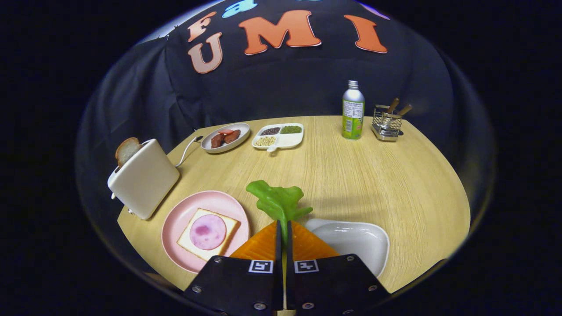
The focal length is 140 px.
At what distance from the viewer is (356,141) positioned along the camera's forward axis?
0.363 meters

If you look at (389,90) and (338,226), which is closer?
(338,226)

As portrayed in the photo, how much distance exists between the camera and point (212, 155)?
451 mm

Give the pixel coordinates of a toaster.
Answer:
(144, 184)

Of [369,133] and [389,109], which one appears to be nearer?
[389,109]

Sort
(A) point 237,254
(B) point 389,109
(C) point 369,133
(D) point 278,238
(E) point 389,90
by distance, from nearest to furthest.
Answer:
(A) point 237,254
(D) point 278,238
(B) point 389,109
(C) point 369,133
(E) point 389,90

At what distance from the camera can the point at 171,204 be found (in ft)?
0.952

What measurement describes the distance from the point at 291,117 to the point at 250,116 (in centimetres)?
31.1

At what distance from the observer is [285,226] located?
12.8 centimetres

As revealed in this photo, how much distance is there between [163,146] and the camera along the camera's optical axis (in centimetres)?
77.9

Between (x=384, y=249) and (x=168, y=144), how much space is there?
1.260 meters

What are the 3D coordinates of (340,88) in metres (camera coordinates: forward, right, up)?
(0.522, 0.245, 0.379)

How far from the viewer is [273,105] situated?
0.682m

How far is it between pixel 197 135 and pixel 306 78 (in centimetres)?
63.4

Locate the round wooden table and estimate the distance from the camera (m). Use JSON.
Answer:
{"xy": [373, 176], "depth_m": 0.265}

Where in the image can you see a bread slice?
(127, 150)

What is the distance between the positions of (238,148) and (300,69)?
0.479m

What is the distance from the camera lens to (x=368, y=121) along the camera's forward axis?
441 millimetres

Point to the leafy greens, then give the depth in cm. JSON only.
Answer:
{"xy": [277, 202], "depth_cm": 15.2}

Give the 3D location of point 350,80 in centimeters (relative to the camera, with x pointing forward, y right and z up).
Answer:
(26.8, 15.8, 23.0)

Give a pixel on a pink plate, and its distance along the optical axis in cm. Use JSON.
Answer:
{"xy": [175, 224], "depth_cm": 21.2}

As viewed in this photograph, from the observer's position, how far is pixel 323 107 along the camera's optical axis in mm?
611

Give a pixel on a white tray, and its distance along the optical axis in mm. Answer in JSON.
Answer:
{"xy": [355, 239], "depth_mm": 156}
